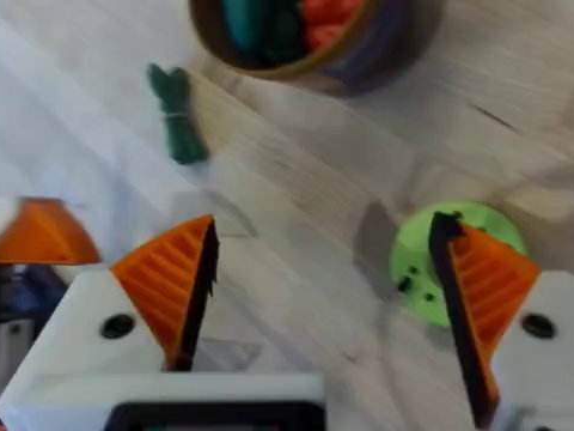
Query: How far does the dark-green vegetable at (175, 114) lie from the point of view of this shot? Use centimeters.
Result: Roughly 40.8 centimeters from the viewpoint.
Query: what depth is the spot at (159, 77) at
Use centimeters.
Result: The spot at (159, 77) sits about 40.9 centimeters away.
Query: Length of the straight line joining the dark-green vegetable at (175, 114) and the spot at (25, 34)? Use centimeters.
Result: Looks like 30.3 centimeters.
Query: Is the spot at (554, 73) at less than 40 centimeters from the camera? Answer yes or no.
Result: Yes.
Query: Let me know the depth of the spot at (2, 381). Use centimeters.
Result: Depth: 30.9 centimeters.
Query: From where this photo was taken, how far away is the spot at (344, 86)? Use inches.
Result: It's roughly 13.0 inches from the lens.
